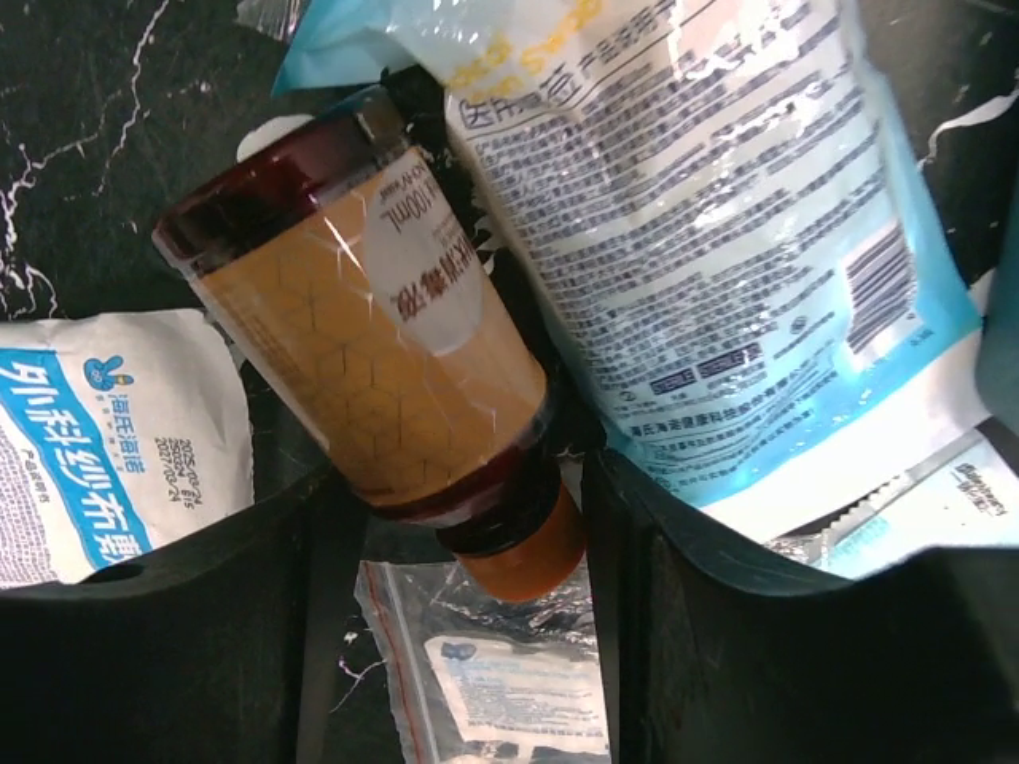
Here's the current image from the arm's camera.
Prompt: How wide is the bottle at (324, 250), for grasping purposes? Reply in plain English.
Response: It measures about 4.0 centimetres.

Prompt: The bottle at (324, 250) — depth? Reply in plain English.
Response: It's about 8.9 centimetres away.

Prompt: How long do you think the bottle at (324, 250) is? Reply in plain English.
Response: I make the bottle at (324, 250) about 7.0 centimetres.

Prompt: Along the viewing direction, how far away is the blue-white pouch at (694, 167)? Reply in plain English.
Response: 10.4 centimetres or so.

